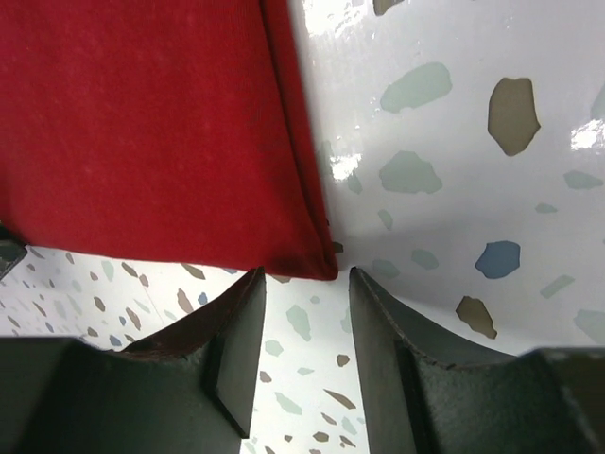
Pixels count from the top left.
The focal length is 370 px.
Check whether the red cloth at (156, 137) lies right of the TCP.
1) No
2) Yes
1) No

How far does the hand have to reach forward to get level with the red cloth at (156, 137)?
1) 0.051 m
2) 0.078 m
1) 0.051 m

